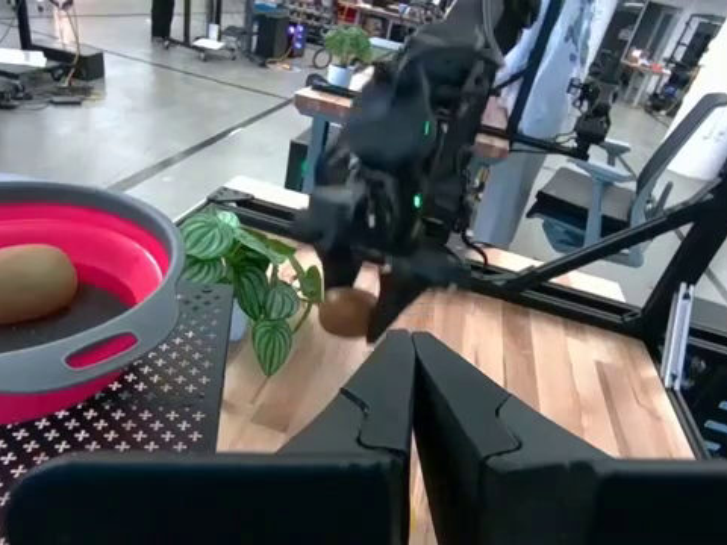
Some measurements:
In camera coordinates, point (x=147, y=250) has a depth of 356 millimetres.
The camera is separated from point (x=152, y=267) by 348 millimetres.
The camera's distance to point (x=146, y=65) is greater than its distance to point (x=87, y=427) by 4581 millimetres.
